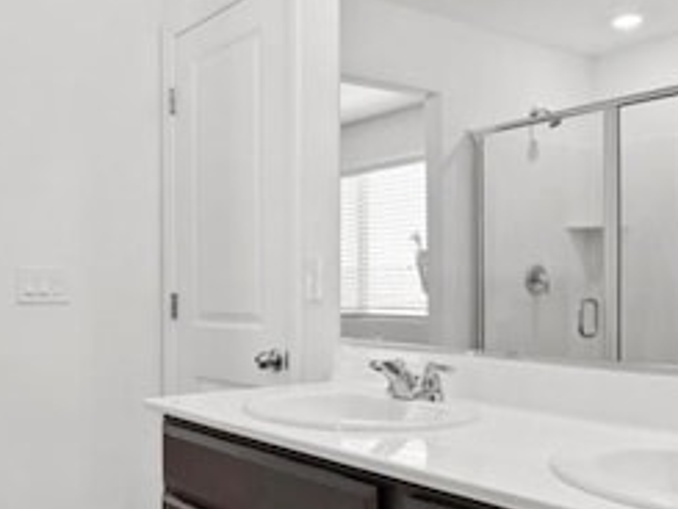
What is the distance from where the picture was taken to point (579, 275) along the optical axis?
159 cm

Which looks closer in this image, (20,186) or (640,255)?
(640,255)

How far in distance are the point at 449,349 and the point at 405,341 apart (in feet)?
0.47

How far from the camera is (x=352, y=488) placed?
125 cm

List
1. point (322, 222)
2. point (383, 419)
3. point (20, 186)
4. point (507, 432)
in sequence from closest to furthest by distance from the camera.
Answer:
point (507, 432), point (383, 419), point (322, 222), point (20, 186)

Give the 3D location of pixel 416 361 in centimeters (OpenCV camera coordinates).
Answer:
(18, 26, 192)

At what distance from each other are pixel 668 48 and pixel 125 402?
6.96 feet

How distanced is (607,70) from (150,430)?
2.04 metres

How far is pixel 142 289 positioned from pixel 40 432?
607 millimetres

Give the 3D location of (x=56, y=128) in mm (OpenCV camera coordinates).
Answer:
(-948, -416, 2722)

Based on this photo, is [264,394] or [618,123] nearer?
[618,123]

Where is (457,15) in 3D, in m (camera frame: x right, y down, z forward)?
(0.26, -0.53, 1.84)

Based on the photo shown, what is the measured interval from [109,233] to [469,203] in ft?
4.93

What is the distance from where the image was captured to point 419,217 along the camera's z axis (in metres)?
1.95

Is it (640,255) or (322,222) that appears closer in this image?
(640,255)

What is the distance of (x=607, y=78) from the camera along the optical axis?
1.55 metres

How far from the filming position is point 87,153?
9.14 feet

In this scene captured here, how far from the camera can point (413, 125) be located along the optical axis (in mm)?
1956

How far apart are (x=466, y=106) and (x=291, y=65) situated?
2.20 feet

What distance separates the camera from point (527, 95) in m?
1.68

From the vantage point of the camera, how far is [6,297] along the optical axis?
2596mm

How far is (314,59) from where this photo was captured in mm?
2239

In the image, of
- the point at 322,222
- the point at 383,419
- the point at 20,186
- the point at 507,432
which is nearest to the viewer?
the point at 507,432
